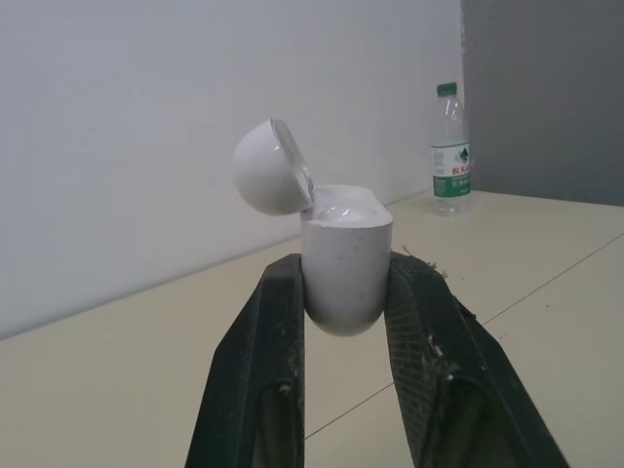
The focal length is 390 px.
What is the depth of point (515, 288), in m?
0.410
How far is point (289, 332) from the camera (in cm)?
6.6
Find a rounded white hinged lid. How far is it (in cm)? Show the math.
Location: (271, 177)
Opposite edges: (250, 131), (289, 213)
Size in pixels = sqrt((289 - 250)^2 + (213 - 131)^2) = 91 px
Physical size ≈ 1.9 cm
Distance from the camera = focal length * physical size / size in pixels = 390 * 1.9 / 91 = 8.1 cm
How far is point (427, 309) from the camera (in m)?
0.069
